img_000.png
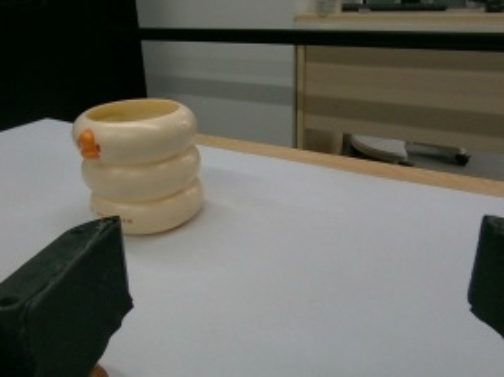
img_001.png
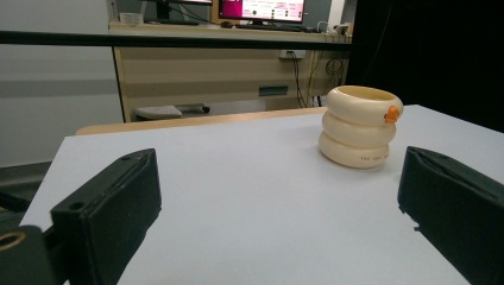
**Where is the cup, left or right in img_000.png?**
Left.

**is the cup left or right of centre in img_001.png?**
Right.

